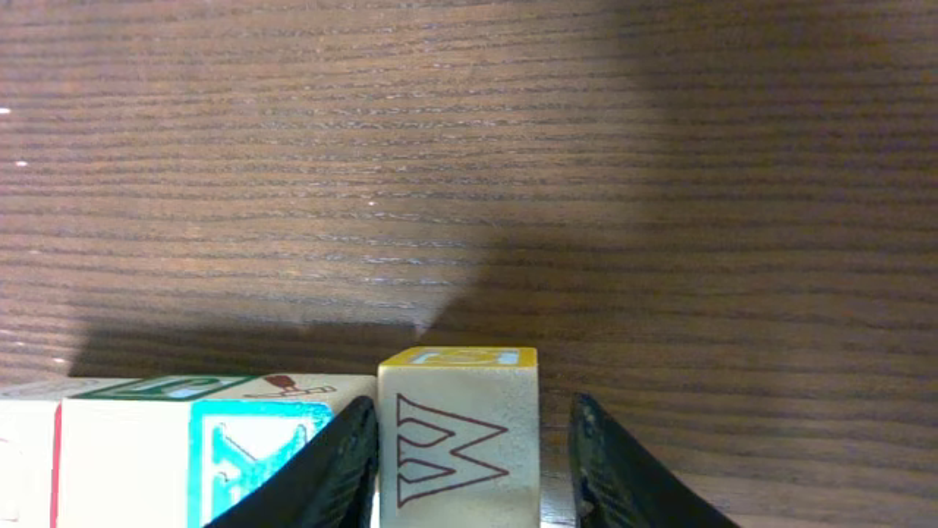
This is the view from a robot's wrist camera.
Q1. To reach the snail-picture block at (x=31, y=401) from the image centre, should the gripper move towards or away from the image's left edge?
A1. towards

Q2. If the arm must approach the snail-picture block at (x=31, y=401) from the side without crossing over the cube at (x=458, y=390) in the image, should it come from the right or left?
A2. left

